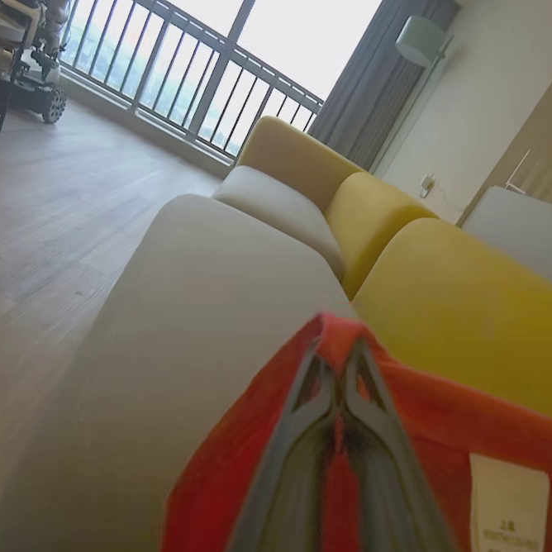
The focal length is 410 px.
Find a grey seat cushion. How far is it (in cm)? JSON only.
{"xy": [253, 192], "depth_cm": 165.7}
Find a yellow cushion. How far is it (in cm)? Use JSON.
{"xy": [465, 315], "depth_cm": 87.4}
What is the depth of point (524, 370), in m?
0.679
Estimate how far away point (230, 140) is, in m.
2.978
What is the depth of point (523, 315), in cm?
75.2
